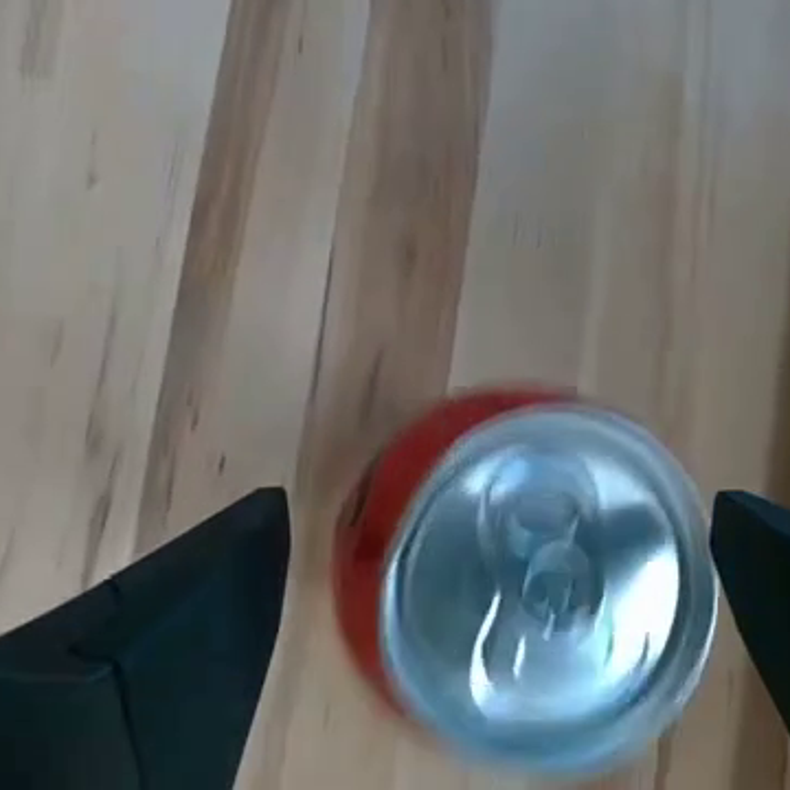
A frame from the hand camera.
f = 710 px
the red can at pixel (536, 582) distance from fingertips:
1.0 cm.
